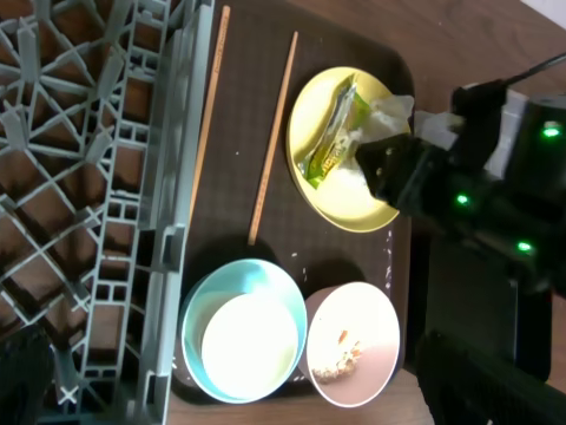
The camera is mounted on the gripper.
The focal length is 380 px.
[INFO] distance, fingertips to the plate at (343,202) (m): 0.37
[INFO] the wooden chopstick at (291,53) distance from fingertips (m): 0.39
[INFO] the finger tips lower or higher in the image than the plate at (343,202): lower
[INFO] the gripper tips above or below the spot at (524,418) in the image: above
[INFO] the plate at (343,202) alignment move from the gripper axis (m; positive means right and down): 0.13, 0.11
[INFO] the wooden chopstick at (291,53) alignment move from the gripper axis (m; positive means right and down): 0.07, -0.05
